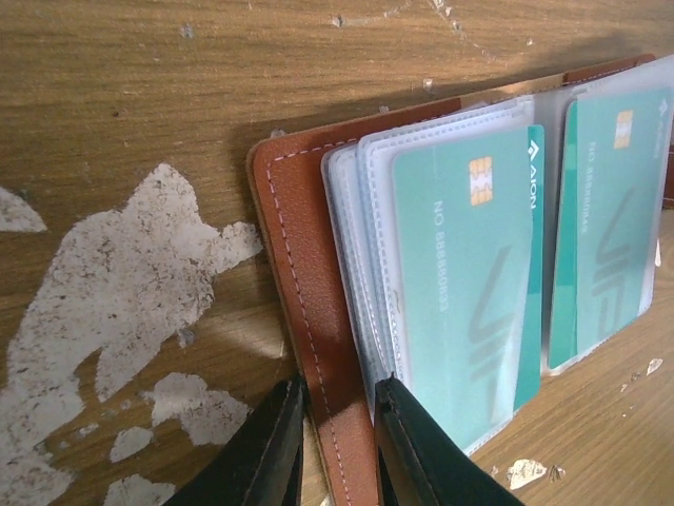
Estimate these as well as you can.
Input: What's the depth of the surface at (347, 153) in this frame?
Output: Along the camera's viewing axis, the surface at (347, 153) is 79 millimeters out.
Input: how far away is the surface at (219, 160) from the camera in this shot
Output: The range from the camera to the surface at (219, 160) is 78 millimeters.
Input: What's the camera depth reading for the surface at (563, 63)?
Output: The surface at (563, 63) appears at a camera distance of 128 millimeters.
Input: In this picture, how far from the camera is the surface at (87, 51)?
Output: The surface at (87, 51) lies at roughly 64 millimeters from the camera.
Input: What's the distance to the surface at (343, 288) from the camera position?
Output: The range from the camera to the surface at (343, 288) is 92 millimeters.
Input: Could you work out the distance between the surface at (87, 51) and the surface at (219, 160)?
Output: The 3D distance between the surface at (87, 51) and the surface at (219, 160) comes to 26 millimeters.
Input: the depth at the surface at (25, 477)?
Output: The surface at (25, 477) appears at a camera distance of 71 millimeters.
